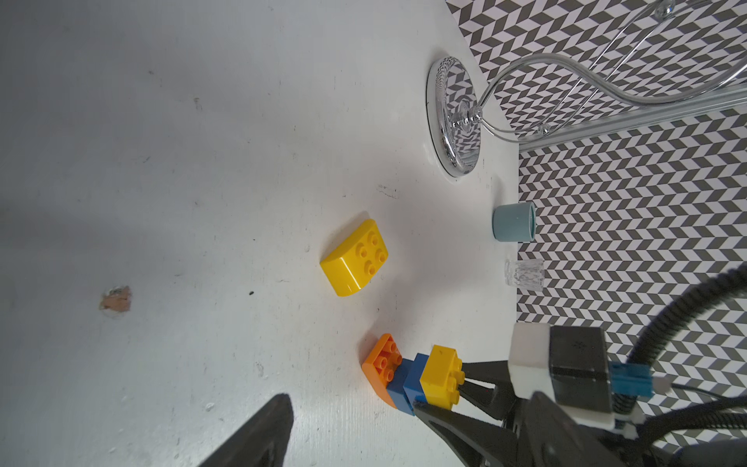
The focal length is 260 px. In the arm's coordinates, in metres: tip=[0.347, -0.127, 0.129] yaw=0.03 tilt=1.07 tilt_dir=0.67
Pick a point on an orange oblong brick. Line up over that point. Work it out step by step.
Orange oblong brick: at (382, 362)
Going straight down, the gripper lands at: (241, 347)
Error right in the picture ≈ 0.116 m
Error up in the picture ≈ -0.034 m
Picture right, in the arm's axes = (cos(yaw), sin(yaw)) = (cos(0.03), sin(0.03)) = (1.000, 0.030)
Picture up, in the arm's axes = (-sin(yaw), cos(yaw)) = (-0.030, 1.000)
Move = error right × picture right + error up × picture up = 0.116 × (1.000, 0.030) + (-0.034) × (-0.030, 1.000) = (0.117, -0.031) m
Goal = tip + move = (0.347, -0.127) + (0.117, -0.031) = (0.464, -0.158) m
Distance to move = √(0.117² + (-0.031)²) = 0.121 m
Lined up before moving (within 0.02 m)? 0.121 ≥ 0.02, so no
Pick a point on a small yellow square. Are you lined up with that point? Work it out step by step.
Small yellow square: at (442, 376)
Going straight down, the gripper lands at: (241, 347)
Error right in the picture ≈ 0.114 m
Error up in the picture ≈ -0.033 m
Picture right, in the arm's axes = (cos(yaw), sin(yaw)) = (cos(0.03), sin(0.03)) = (1.000, 0.030)
Picture up, in the arm's axes = (-sin(yaw), cos(yaw)) = (-0.030, 1.000)
Move = error right × picture right + error up × picture up = 0.114 × (1.000, 0.030) + (-0.033) × (-0.030, 1.000) = (0.115, -0.030) m
Goal = tip + move = (0.347, -0.127) + (0.115, -0.030) = (0.462, -0.157) m
Distance to move = √(0.115² + (-0.030)²) = 0.119 m
Lined up (within 0.02 m)? 0.119 ≥ 0.02, so no
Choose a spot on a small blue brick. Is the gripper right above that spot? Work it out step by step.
Small blue brick: at (413, 390)
Going straight down, the gripper lands at: (241, 347)
Error right in the picture ≈ 0.117 m
Error up in the picture ≈ -0.050 m
Picture right, in the arm's axes = (cos(yaw), sin(yaw)) = (cos(0.03), sin(0.03)) = (1.000, 0.030)
Picture up, in the arm's axes = (-sin(yaw), cos(yaw)) = (-0.030, 1.000)
Move = error right × picture right + error up × picture up = 0.117 × (1.000, 0.030) + (-0.050) × (-0.030, 1.000) = (0.119, -0.046) m
Goal = tip + move = (0.347, -0.127) + (0.119, -0.046) = (0.466, -0.173) m
Distance to move = √(0.119² + (-0.046)²) = 0.128 m
Lined up (within 0.02 m)? 0.128 ≥ 0.02, so no
